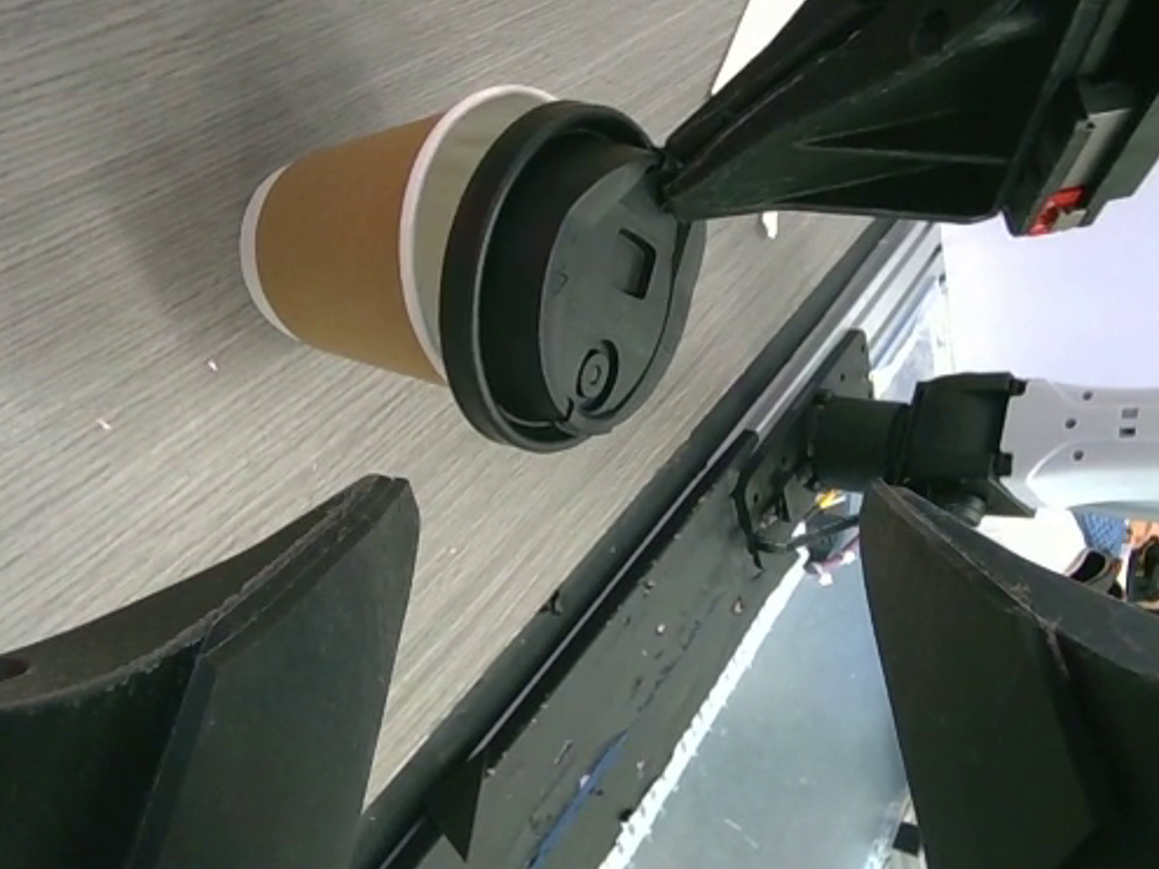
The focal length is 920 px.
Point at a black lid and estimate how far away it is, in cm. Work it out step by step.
Location: (567, 282)
Endpoints: (529, 447), (607, 109)
Span in pixels = sqrt((607 - 529)^2 + (447 - 109)^2) = 347 px
True span ≈ 8.4 cm
Depth = focal length * true span / span in pixels = 920 * 8.4 / 347 = 22.3 cm
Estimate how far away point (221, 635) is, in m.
0.082
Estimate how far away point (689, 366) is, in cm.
49.8
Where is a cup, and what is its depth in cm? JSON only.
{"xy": [350, 223], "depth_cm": 23.7}
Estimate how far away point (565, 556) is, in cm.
41.9
